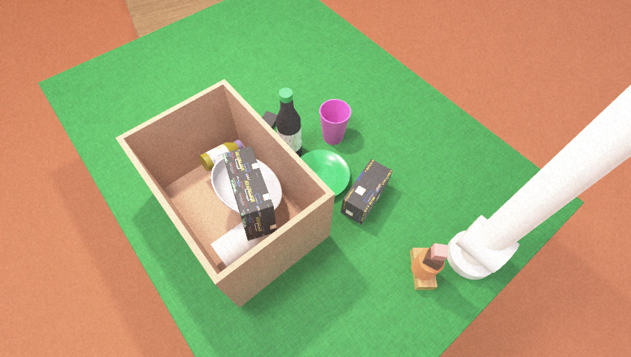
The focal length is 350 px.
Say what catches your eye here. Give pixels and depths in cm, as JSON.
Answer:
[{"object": "bottle", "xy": [289, 121], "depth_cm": 81.3}, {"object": "cup", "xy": [334, 114], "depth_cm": 95.5}, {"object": "box", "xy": [365, 191], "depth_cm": 81.9}]

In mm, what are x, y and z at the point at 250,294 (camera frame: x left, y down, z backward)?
(138, 246, -742)

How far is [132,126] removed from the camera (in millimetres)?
1001

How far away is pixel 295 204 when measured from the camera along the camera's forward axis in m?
0.881

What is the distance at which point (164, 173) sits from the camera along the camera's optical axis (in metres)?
0.862

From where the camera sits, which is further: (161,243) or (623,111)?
(161,243)

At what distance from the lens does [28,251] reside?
1.503 meters

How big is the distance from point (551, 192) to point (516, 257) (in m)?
0.340

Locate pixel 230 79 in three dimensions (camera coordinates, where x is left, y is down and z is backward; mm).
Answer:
(267, -309, -1094)

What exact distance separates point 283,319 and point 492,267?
1.458 ft

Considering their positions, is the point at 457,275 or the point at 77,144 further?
the point at 77,144

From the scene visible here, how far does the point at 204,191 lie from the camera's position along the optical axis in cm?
89.6

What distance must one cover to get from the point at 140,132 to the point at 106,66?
0.560 meters

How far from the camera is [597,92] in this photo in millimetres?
1993

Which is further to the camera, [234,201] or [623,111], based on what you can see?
[234,201]

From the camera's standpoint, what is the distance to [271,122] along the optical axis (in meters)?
0.987

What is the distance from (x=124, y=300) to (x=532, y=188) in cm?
147.8

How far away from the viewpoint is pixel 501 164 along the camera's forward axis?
949 millimetres
